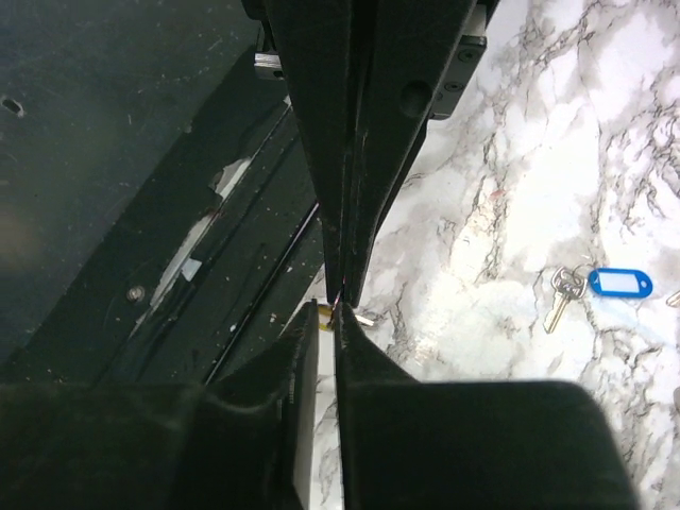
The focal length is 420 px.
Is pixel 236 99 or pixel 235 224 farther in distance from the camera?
pixel 236 99

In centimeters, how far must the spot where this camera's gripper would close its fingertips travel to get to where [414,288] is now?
17.2

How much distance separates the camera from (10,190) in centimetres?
31.9

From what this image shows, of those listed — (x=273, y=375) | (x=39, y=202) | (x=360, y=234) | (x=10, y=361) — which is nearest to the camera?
(x=273, y=375)

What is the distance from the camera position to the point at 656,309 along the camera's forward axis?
0.311 meters

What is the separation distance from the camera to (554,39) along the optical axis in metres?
0.376

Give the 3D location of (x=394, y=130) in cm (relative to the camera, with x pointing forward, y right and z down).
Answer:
(11.1, 1.4, -3.4)

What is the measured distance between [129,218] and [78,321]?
0.083 metres

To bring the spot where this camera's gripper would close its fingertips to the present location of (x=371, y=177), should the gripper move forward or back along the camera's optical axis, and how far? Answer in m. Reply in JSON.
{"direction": "back", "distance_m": 0.029}

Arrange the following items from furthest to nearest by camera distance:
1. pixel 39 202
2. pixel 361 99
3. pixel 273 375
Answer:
pixel 39 202 > pixel 361 99 > pixel 273 375

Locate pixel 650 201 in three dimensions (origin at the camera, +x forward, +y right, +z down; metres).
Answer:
(0.335, 0.251, -0.046)

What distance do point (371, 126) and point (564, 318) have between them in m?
0.265

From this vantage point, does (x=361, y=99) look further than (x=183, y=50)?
No

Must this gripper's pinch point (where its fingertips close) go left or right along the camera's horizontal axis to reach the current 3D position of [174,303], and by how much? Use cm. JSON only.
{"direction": "left", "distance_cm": 11.6}

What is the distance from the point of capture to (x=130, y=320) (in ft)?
0.969

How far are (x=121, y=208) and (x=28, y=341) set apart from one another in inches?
4.44

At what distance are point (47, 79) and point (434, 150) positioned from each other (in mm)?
329

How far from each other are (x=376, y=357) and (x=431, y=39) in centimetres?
7.3

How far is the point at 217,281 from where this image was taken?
309 mm

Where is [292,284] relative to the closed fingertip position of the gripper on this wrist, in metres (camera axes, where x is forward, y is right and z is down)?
(0.162, -0.031, 0.000)

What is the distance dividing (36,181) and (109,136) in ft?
0.212

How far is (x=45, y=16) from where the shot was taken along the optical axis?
363 mm

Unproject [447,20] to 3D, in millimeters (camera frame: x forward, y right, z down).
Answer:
(89, 22, -51)

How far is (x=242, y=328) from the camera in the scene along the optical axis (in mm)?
302

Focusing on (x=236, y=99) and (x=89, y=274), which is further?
(x=236, y=99)

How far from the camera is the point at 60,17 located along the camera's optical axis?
0.364 m

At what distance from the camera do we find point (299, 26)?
9.3 centimetres
